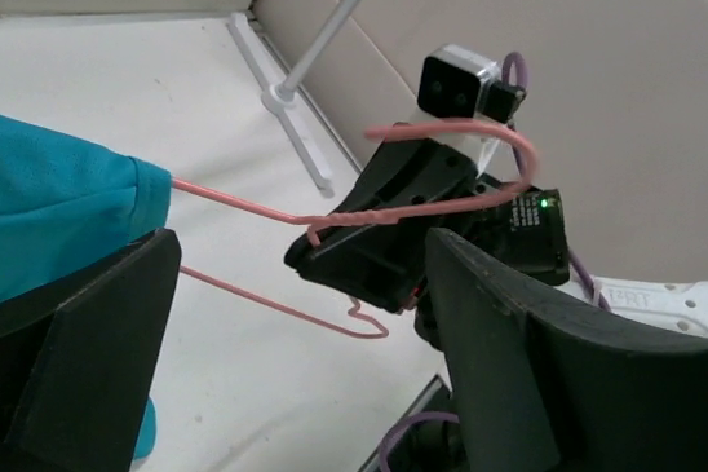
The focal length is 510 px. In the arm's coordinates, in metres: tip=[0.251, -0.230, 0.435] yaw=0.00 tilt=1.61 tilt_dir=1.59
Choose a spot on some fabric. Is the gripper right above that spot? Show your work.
Fabric: at (12, 206)
Spot straight below the gripper: below the image
Offset right in the image: about -0.078 m
Offset up in the image: about 0.029 m
Image right, in the arm's axes = (cos(yaw), sin(yaw)) = (cos(0.00), sin(0.00)) = (1.000, 0.000)
Image up, in the arm's axes = (-sin(yaw), cos(yaw)) = (0.000, 1.000)
Move = offset right * image right + offset up * image up = -0.078 * (1.000, 0.000) + 0.029 * (0.000, 1.000) = (-0.078, 0.029) m
New position = tip + move = (0.251, -0.230) + (-0.078, 0.029) = (0.173, -0.201) m
Length of the move = sqrt((-0.078)^2 + 0.029^2) = 0.083 m
Lined up (within 0.02 m)? 0.083 >= 0.02, so no
